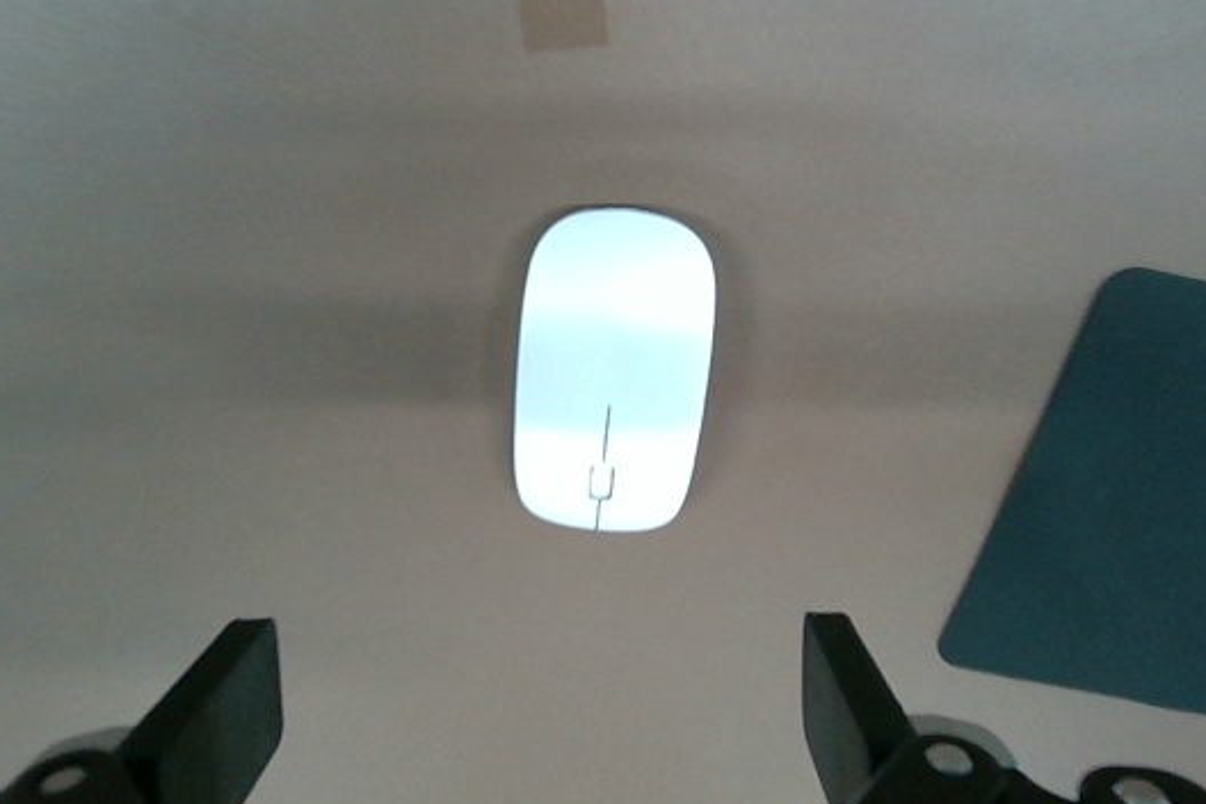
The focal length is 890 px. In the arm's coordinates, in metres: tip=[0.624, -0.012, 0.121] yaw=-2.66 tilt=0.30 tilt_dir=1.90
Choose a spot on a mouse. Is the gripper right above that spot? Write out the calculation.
Mouse: pixel (615, 403)
Where the gripper would land: (583, 354)
Gap right in the image ≈ 0.010 m
Gap up in the image ≈ -0.016 m
Image right, in the arm's axes = (cos(yaw), sin(yaw)) = (cos(-2.66), sin(-2.66)) = (-0.886, -0.463)
Image up, in the arm's axes = (-sin(yaw), cos(yaw)) = (0.463, -0.886)
Move = gap right × image right + gap up × image up = 0.010 × (-0.886, -0.463) + (-0.016) × (0.463, -0.886) = (-0.016, 0.010) m
Target = tip + move = (0.624, -0.012) + (-0.016, 0.010) = (0.608, -0.002) m
Distance to move = √((-0.016)² + 0.010²) = 0.019 m
Lined up (within 0.02 m)? 0.019 < 0.02, so yes
